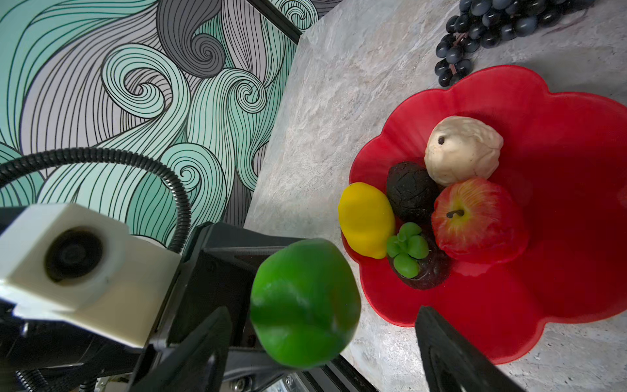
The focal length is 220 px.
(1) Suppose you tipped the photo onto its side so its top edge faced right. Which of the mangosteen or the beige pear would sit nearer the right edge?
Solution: the beige pear
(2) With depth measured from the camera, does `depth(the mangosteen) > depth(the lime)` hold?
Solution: yes
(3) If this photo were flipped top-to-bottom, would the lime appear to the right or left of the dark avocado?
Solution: left
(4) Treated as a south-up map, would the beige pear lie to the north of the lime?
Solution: no
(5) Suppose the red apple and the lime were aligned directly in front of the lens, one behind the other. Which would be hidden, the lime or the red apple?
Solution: the red apple
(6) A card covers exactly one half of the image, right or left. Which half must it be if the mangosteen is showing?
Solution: left
